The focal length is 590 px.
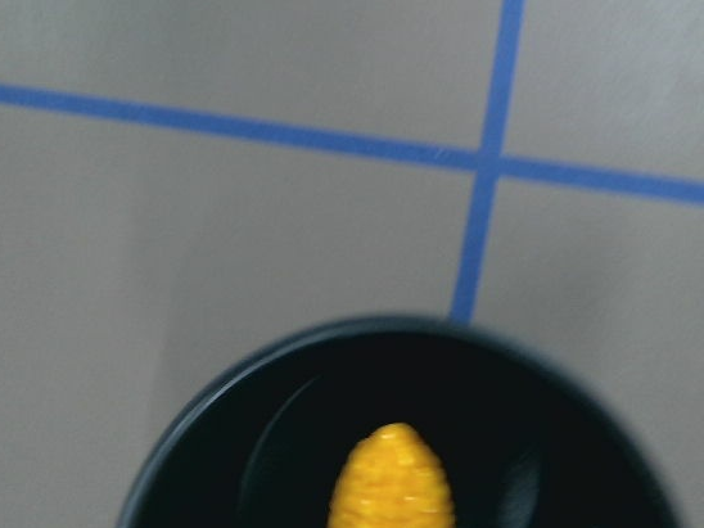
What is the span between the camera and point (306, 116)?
0.909 feet

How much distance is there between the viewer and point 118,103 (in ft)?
0.962

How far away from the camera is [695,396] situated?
0.781 feet

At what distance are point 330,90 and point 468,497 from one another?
19.0 centimetres

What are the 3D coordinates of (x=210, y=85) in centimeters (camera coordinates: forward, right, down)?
(28.7, -6.8, -8.6)

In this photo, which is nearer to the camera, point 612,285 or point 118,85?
point 612,285

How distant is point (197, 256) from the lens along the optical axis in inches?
10.97

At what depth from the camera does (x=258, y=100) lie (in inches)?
11.09

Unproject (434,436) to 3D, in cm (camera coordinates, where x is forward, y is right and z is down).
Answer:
(24.9, 3.5, 7.2)

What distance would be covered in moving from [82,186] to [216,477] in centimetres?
15.4

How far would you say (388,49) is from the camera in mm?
274

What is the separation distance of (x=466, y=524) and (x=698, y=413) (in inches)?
4.14

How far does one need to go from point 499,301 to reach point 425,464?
0.253 ft

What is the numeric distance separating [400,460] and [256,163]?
14.8cm

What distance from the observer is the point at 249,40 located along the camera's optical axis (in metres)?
0.286

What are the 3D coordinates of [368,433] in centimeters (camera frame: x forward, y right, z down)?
(25.3, 0.7, 7.2)

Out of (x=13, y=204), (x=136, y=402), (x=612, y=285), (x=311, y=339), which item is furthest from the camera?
(x=13, y=204)

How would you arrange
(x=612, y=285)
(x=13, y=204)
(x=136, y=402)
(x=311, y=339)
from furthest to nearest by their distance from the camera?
(x=13, y=204) > (x=136, y=402) > (x=612, y=285) > (x=311, y=339)

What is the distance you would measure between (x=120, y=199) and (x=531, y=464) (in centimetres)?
22.1

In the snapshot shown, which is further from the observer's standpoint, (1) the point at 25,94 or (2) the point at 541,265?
(1) the point at 25,94

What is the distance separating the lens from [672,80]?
252 mm

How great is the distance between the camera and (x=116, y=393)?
0.278 meters
